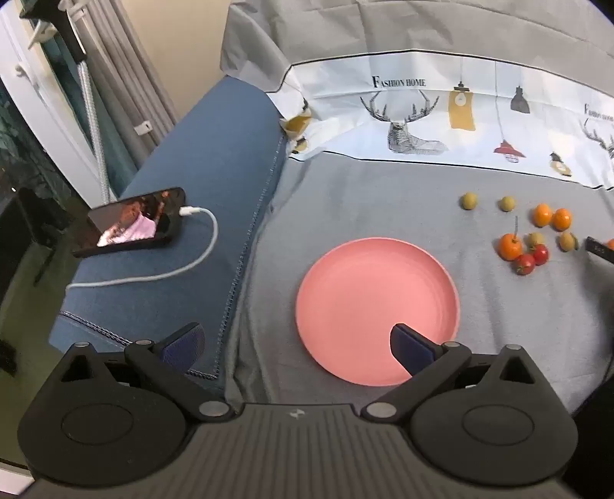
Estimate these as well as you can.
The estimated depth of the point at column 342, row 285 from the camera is 15 inches.
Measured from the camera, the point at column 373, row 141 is 22 inches away.
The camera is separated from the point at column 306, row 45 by 20 inches.
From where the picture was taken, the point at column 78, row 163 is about 30 inches away.
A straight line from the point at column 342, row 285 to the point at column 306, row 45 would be 20 inches long.
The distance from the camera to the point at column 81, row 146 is 29 inches.
